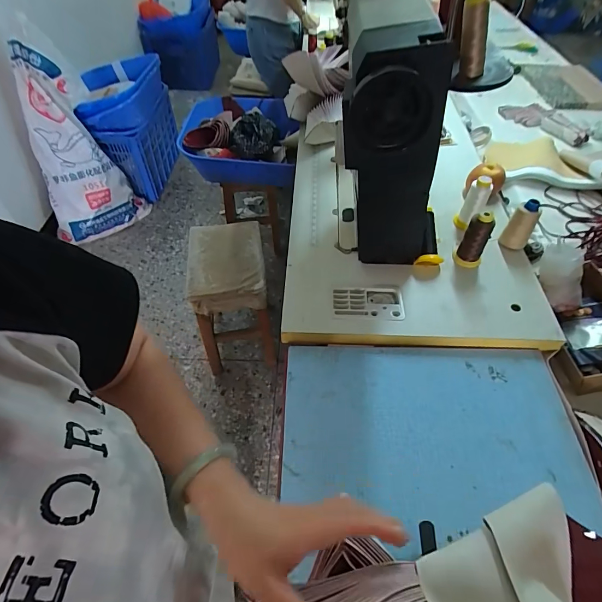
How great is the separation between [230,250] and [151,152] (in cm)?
124.2

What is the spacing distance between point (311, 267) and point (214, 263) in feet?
1.860

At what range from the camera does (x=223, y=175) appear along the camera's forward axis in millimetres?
1419

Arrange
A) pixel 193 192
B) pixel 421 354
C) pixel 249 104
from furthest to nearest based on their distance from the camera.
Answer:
pixel 193 192, pixel 249 104, pixel 421 354

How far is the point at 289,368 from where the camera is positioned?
0.703 m

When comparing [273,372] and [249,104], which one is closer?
[273,372]

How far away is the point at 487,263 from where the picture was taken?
845 mm

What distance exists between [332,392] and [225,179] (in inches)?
40.97

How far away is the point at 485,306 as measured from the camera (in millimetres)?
761

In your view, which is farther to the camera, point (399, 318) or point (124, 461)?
point (399, 318)

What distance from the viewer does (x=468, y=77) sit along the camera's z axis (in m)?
0.609

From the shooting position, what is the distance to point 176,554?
0.903 feet

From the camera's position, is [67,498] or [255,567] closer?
[67,498]

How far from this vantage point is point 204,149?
4.766 feet

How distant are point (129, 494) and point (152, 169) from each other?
7.419ft

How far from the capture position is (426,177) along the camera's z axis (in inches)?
25.00

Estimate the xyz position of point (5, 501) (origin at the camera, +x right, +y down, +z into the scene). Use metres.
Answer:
(-0.138, 0.094, 0.174)

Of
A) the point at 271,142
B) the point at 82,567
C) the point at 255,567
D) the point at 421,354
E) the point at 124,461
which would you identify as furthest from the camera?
the point at 271,142

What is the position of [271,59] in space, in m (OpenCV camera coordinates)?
(-0.128, -1.062, 1.627)

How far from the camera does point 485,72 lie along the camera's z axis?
607 mm

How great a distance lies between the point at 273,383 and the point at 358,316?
0.849m

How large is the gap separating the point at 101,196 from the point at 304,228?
1.453m

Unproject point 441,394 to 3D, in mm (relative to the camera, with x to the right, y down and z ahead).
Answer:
(252, 168, 662)
